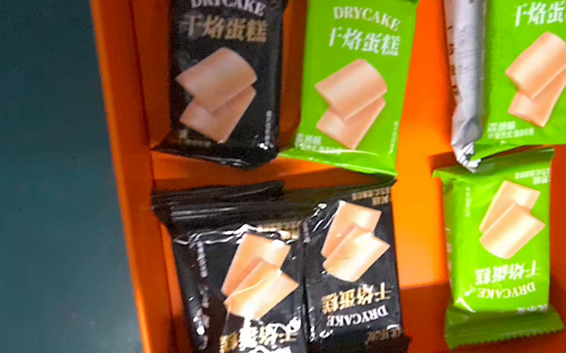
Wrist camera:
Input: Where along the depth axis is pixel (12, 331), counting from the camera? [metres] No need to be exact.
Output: It's 0.19 metres away.
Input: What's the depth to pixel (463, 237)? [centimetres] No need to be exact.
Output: Close to 18 centimetres.
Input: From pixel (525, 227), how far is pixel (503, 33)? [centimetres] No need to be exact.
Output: I get 8 centimetres.
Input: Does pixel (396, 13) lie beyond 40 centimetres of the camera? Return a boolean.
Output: False
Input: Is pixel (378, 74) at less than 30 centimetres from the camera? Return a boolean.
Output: True
